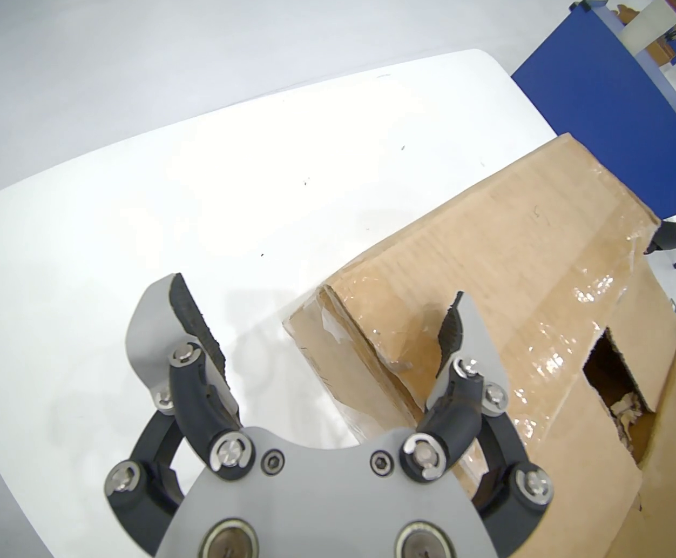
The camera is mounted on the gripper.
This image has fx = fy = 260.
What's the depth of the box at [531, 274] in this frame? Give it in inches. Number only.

6.1

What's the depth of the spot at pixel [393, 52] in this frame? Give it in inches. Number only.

62.1

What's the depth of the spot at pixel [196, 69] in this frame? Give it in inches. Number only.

43.0

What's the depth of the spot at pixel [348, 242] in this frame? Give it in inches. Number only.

12.6

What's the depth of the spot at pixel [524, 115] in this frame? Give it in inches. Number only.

21.6

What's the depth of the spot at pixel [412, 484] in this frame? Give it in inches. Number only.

2.1

